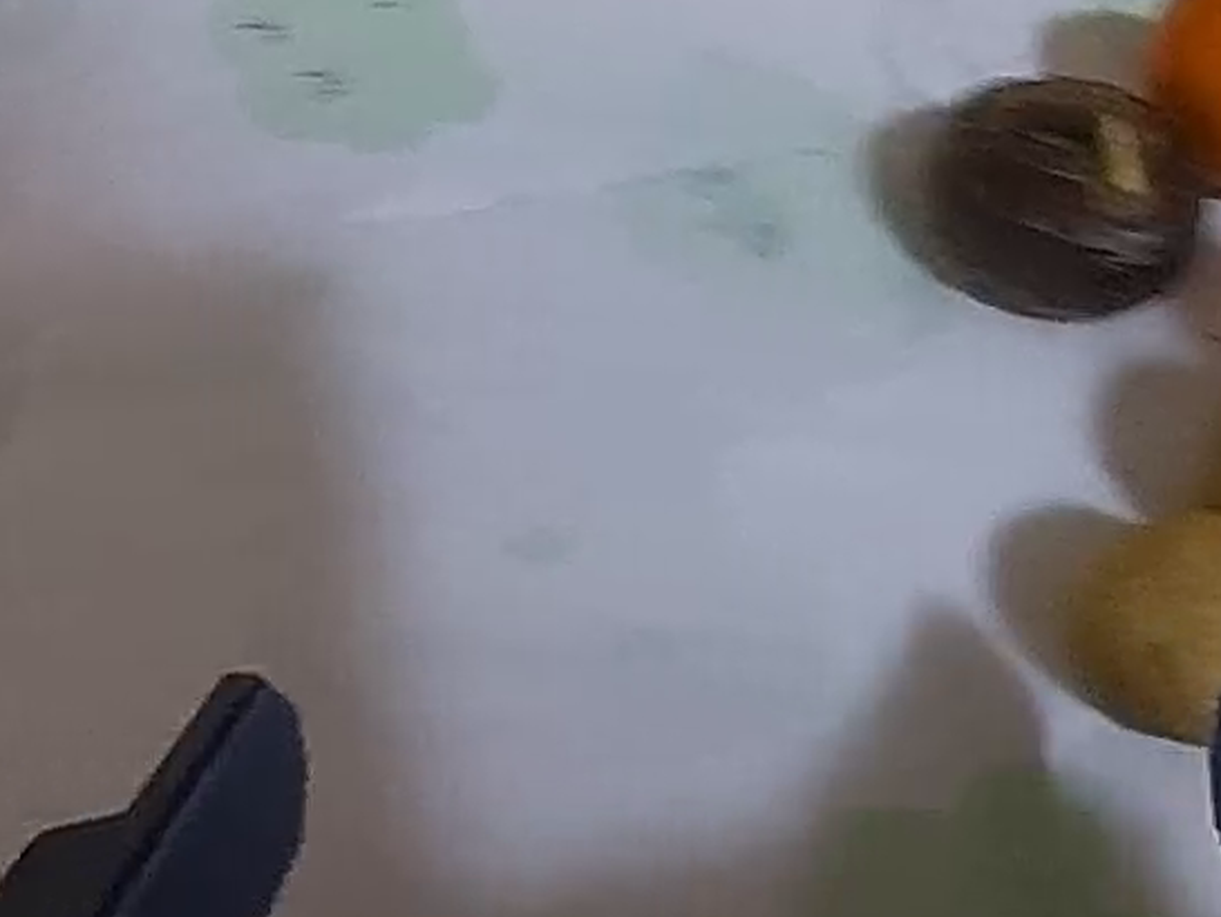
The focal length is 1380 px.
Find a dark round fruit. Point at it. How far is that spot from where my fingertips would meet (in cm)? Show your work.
Where the fingertips would meet: at (754, 672), depth ~ 13.1 cm
Dark round fruit: at (1063, 197), depth ~ 18.1 cm
Ahead = object depth - fingertip depth = 18.1 - 13.1 = 5.0 cm
Right of the fingertips ~ 4.1 cm
Down from the fingertips ~ -5.0 cm
Total distance = sqrt(ahead**2 + right**2 + down**2) = sqrt(5.0**2 + 4.1**2 + (-5.0)**2) = 8.2 cm
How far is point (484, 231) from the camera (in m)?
0.20
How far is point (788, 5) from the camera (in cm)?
24.2
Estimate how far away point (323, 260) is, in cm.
19.7
